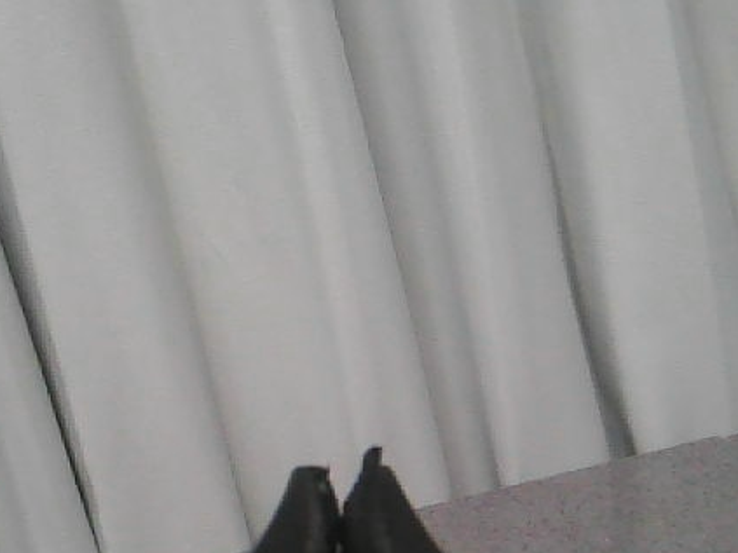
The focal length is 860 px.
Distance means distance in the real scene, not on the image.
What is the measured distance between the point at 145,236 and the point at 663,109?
388 mm

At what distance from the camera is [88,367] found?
58.3 centimetres

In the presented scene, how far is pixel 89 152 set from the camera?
56.7 centimetres

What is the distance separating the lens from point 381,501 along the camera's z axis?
101 millimetres

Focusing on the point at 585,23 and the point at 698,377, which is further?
the point at 698,377

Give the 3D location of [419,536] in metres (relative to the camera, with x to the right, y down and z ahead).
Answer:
(0.005, 0.028, 0.093)

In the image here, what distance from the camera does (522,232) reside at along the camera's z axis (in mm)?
643

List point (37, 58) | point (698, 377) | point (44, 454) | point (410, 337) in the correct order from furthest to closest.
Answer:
point (698, 377) > point (410, 337) > point (44, 454) > point (37, 58)

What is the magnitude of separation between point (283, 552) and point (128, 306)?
1.715 ft

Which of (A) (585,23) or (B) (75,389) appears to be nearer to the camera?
(B) (75,389)

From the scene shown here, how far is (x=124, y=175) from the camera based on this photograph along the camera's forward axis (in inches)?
22.83

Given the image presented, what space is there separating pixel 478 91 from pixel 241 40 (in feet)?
0.56

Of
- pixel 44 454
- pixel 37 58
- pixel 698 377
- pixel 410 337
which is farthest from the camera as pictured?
pixel 698 377

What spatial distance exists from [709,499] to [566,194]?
246mm

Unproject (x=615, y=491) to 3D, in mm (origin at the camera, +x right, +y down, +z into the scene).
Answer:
(181, 158, 642)

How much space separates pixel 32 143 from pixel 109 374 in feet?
0.53

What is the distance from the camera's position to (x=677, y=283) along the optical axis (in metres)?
0.68

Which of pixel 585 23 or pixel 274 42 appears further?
pixel 585 23

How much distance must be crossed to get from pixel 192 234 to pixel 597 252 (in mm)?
312

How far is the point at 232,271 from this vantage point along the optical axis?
24.87 inches

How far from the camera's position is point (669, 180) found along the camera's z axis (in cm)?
65.8

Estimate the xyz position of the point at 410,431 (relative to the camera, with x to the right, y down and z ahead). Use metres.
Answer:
(0.031, 0.117, 0.649)

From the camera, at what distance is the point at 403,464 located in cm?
65.0
